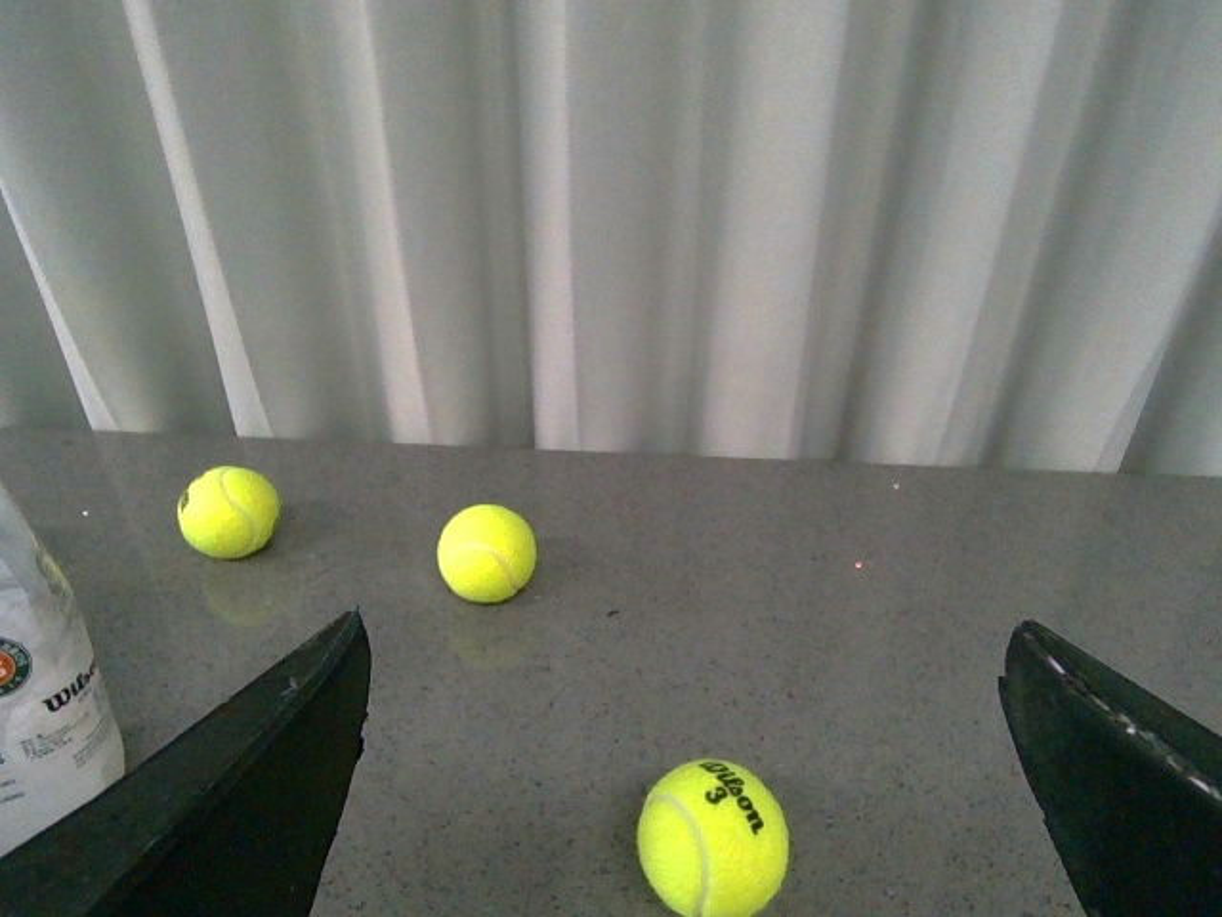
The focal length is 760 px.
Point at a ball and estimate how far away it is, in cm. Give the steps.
Pixel: (711, 830)
Edges: (638, 837), (787, 837)
Size in the image = 787 - 638 = 149 px
Physical size ~ 6.5 cm
Depth = focal length * physical size / size in the image = 760 * 6.5 / 149 = 33.2 cm
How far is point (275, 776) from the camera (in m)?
0.076
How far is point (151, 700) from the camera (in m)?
0.455
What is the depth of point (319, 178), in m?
0.637
